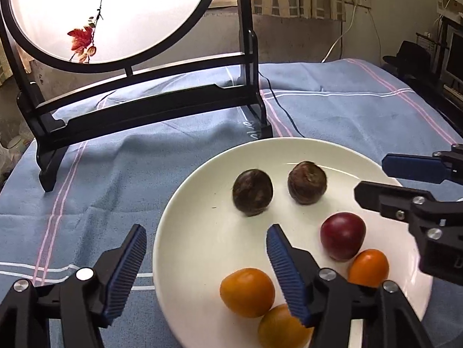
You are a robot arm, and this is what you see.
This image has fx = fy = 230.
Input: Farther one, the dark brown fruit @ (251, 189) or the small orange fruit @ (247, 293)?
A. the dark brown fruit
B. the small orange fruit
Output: A
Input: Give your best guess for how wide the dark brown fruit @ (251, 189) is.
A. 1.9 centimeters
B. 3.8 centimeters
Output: B
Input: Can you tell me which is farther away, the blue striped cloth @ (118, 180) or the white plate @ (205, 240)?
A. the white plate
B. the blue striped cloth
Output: B
